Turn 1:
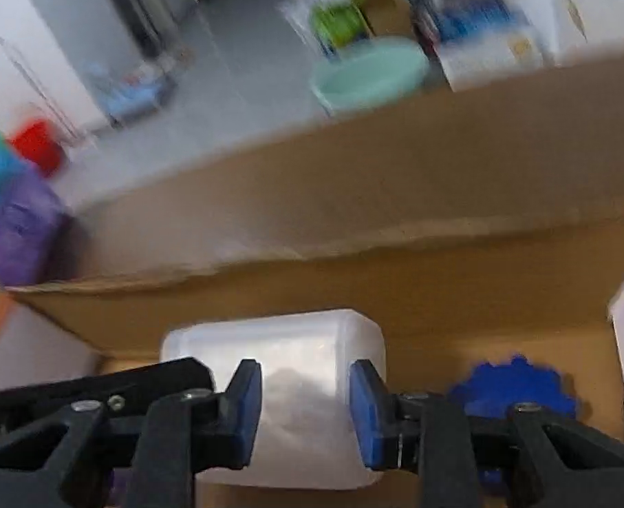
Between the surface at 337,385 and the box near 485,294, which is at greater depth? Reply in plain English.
My answer is the box near 485,294.

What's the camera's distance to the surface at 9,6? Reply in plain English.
Maybe 206.3 centimeters.

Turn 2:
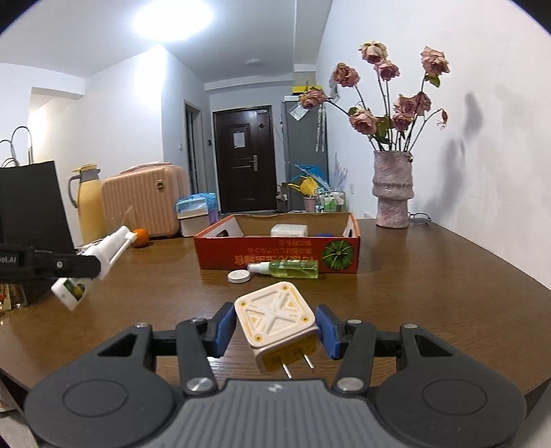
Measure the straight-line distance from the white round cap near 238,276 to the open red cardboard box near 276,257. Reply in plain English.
That's roughly 7.9 centimeters.

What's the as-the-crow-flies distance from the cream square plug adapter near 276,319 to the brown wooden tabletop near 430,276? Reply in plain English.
They're about 41.9 centimeters apart.

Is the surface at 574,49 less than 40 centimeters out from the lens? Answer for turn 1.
No

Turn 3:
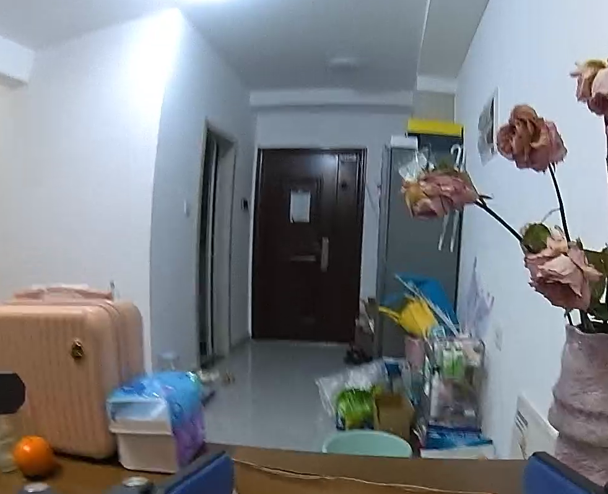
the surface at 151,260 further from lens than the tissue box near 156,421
Yes

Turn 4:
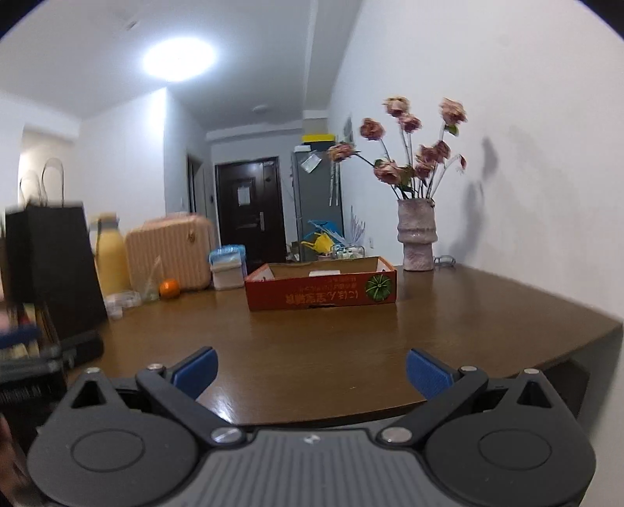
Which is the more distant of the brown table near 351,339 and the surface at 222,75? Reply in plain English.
The surface at 222,75 lies farther out.

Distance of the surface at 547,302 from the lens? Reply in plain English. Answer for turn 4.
48.6 centimeters.

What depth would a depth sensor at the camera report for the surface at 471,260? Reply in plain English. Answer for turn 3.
Maybe 262.2 centimeters.

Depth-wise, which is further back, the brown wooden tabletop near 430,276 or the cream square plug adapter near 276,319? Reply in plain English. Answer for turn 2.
That's the brown wooden tabletop.

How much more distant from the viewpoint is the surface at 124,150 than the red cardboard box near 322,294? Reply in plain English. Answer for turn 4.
It's 200.0 centimeters farther away.

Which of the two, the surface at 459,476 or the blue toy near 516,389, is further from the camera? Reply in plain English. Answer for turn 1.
The blue toy near 516,389 is further.

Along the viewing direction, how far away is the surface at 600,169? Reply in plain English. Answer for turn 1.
Estimated at 26.2 centimeters.

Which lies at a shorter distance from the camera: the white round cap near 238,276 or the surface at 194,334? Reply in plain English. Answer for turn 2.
The surface at 194,334 is closest.

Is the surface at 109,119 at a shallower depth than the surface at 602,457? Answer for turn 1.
No

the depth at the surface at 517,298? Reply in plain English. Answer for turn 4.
Maybe 53.8 centimeters.

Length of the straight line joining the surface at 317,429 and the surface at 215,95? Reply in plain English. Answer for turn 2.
It's about 553.6 centimeters.

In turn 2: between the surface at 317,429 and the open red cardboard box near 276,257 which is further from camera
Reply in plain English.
I think the open red cardboard box near 276,257.

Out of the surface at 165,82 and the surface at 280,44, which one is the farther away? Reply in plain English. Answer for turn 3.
Probably the surface at 280,44.

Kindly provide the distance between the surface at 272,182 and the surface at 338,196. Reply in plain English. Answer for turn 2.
Approximately 295.8 centimeters.

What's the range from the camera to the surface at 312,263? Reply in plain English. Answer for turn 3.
I'd estimate 500.1 centimeters.

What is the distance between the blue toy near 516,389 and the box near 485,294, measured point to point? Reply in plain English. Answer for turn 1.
Around 3.9 centimeters, point to point.

